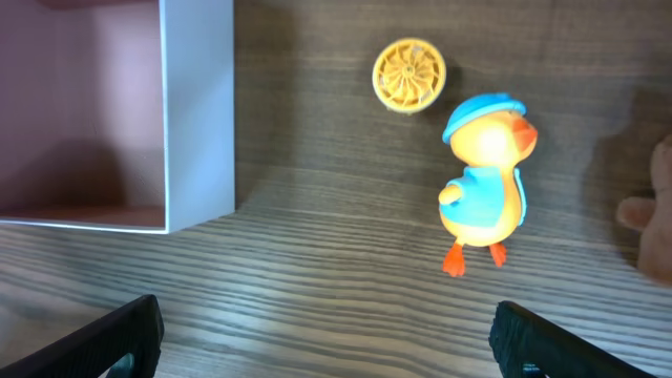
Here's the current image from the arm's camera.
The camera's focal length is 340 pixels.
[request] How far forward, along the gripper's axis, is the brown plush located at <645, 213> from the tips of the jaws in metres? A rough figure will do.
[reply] 0.13 m
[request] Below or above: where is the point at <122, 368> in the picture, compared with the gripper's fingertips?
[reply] below
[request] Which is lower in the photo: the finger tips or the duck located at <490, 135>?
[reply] the finger tips
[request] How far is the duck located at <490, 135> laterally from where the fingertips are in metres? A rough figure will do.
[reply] 0.10 m to the right
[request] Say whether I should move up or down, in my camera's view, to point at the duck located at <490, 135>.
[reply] up
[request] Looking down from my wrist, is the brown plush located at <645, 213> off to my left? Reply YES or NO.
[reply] NO
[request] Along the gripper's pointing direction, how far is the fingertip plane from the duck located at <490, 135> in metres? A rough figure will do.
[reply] 0.14 m
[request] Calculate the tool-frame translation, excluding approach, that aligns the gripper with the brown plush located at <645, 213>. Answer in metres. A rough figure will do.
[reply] 0.21 m to the right; 0.04 m down
